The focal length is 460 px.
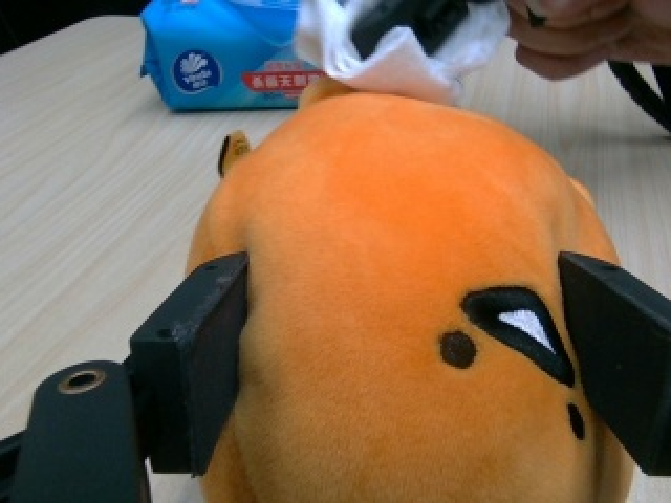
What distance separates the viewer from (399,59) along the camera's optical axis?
5.08 inches

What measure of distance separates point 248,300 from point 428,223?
0.035 metres

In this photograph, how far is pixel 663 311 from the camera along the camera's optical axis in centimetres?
6.3

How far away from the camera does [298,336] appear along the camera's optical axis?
74 mm

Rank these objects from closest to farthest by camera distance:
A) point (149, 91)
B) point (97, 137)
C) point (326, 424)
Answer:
point (326, 424)
point (97, 137)
point (149, 91)

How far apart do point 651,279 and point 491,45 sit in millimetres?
130

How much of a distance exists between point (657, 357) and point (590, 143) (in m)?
0.255

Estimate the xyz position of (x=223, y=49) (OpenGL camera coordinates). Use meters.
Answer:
(-0.074, 0.135, -0.308)

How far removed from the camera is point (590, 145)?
27.1cm

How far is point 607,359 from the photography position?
71 millimetres

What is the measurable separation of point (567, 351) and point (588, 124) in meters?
0.269

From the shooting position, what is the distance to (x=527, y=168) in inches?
3.55

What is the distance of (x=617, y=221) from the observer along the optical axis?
0.726 ft

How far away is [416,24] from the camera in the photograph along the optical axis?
135 mm

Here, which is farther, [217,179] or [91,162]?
[91,162]

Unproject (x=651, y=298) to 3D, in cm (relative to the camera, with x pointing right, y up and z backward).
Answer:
(4.8, -0.7, -6.7)

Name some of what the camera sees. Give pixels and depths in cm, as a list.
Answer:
- wipe [391, 63]: 12.9 cm

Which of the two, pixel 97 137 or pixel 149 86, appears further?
pixel 149 86
